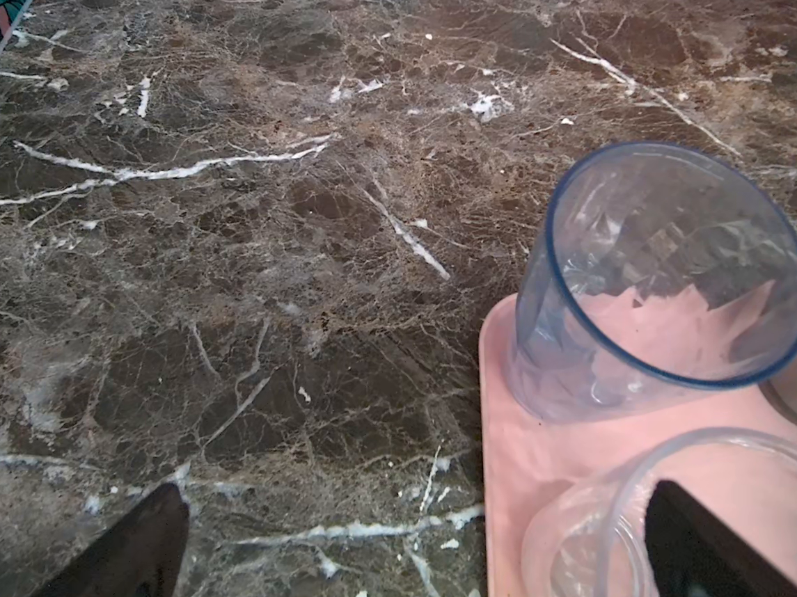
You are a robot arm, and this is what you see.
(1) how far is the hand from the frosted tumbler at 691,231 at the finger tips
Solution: 0.146 meters
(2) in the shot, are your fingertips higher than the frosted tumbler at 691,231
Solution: no
